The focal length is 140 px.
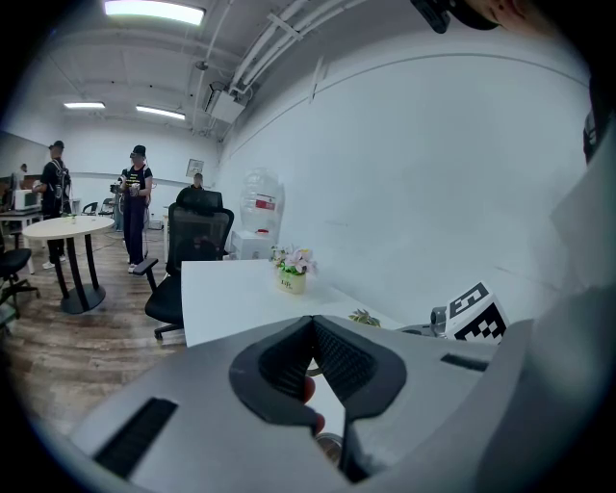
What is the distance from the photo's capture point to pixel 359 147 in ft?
2.176

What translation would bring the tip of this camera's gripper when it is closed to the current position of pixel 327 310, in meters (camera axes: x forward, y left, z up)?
(0.380, -0.057, -0.178)

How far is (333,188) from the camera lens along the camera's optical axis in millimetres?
783

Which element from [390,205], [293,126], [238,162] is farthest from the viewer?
[238,162]

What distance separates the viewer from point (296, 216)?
3.285 feet

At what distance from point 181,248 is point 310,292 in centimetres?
105.2

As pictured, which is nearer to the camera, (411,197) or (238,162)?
(411,197)

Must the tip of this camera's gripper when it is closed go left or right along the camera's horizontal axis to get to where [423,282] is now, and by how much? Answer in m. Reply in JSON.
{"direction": "right", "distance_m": 0.419}

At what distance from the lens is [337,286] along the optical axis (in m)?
0.737

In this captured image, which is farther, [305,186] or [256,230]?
[256,230]

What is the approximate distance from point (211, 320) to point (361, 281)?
59.7 cm

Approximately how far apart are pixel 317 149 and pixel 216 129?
178.07 inches

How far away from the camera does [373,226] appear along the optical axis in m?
0.613

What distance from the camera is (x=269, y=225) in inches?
44.51

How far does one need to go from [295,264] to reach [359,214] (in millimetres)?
401

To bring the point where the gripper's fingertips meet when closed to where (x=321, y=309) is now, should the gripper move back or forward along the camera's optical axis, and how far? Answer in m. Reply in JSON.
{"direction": "forward", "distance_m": 0.383}

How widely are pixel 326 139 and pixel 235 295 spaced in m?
1.013

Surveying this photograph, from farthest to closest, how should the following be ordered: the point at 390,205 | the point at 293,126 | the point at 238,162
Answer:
the point at 238,162 > the point at 293,126 > the point at 390,205

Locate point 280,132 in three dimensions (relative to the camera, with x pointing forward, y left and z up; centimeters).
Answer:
(127.1, 29.8, 117.6)

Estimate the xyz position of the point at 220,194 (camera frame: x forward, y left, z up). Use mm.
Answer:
(983, 679, 397)

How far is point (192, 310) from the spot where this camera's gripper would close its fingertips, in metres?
0.410

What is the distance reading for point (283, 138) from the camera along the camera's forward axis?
3.981ft

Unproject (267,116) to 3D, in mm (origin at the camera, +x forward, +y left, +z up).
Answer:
(1592, 590, 1815)

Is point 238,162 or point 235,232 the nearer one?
point 235,232

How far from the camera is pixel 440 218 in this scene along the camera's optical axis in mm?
422

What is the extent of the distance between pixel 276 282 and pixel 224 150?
4.742m

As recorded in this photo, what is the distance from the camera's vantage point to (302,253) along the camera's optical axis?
0.516 m
